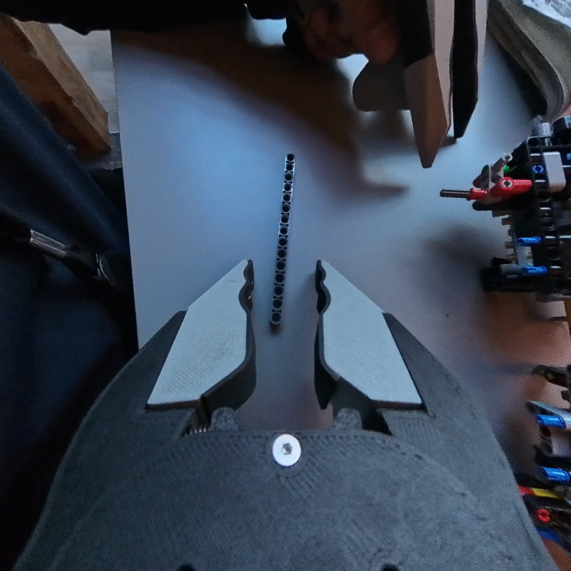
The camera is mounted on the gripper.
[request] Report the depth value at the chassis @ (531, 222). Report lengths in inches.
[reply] 5.1 in.
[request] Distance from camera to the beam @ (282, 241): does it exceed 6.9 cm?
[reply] Yes.
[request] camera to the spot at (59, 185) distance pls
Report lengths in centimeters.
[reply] 14.2 cm.
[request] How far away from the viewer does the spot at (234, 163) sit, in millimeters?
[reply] 172 mm.
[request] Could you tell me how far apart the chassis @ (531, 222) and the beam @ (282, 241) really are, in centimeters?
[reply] 13.8 cm.
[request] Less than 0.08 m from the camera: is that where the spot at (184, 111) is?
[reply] No.
